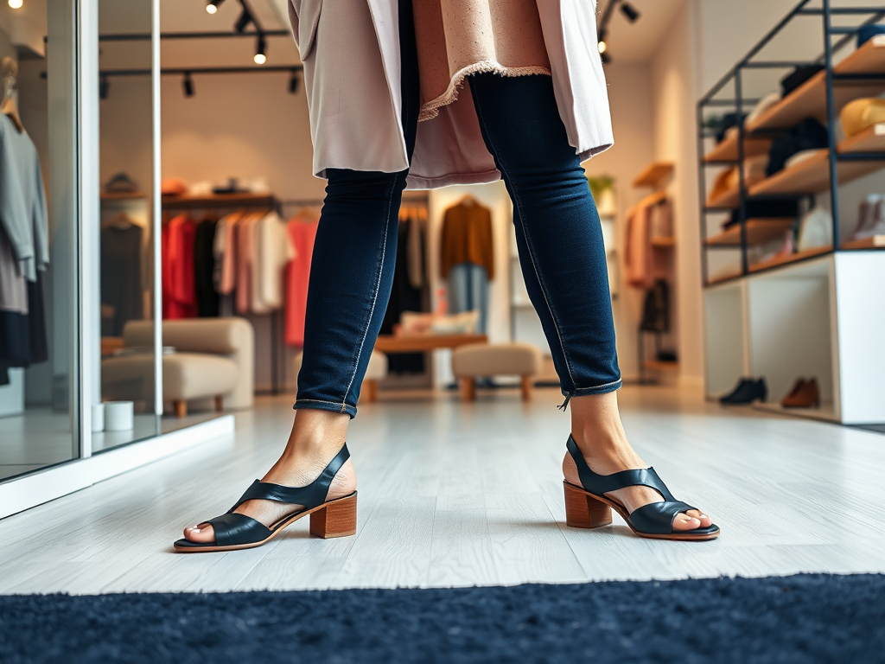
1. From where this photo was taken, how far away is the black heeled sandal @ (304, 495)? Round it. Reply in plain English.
1.5 m.
